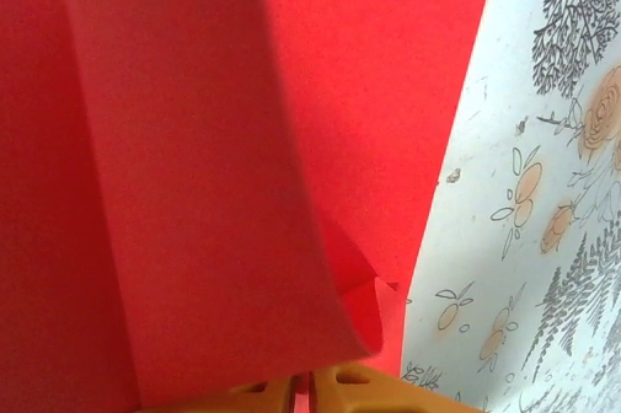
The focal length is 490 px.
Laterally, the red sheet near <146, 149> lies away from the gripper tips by 18 mm to the left.
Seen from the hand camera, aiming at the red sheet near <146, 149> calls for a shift up.
